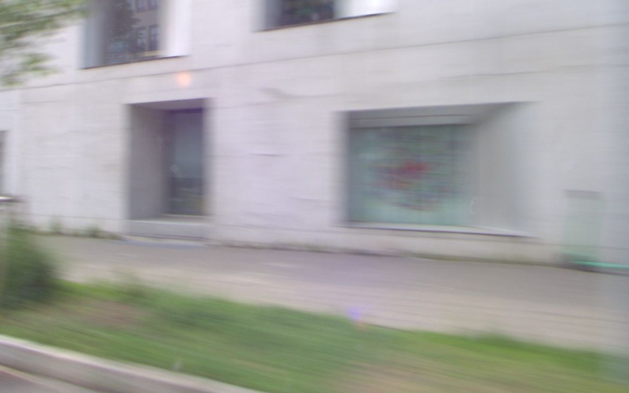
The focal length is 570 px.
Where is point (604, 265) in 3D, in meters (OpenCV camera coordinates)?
(4.17, 0.94, 8.70)

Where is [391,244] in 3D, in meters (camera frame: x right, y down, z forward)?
(1.36, 0.82, 10.40)

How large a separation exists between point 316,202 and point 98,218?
5810mm

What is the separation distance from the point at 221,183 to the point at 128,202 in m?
2.77

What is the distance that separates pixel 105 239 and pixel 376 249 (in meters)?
6.55

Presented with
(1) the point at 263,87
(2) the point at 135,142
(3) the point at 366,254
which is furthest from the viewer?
(2) the point at 135,142

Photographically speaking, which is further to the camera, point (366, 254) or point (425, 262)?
point (366, 254)

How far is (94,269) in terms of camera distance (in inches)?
352

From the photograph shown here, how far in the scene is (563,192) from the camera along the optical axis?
9283 millimetres

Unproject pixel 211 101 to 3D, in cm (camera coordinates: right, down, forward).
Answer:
(-222, -197, 1191)

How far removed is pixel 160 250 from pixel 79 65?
18.4 feet

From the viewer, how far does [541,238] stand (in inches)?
371

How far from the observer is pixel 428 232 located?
1013 centimetres

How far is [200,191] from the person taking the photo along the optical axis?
15.7 meters

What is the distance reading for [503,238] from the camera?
31.6 ft

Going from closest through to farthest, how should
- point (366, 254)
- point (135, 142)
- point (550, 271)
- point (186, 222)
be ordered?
point (550, 271), point (366, 254), point (186, 222), point (135, 142)

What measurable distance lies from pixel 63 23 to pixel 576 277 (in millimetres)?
7837

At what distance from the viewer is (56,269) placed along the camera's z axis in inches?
269

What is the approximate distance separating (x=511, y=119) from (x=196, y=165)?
25.2 feet

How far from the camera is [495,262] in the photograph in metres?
9.70

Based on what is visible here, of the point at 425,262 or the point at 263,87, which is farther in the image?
the point at 263,87

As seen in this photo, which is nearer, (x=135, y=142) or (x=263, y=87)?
(x=263, y=87)

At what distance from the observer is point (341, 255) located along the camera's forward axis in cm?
1058
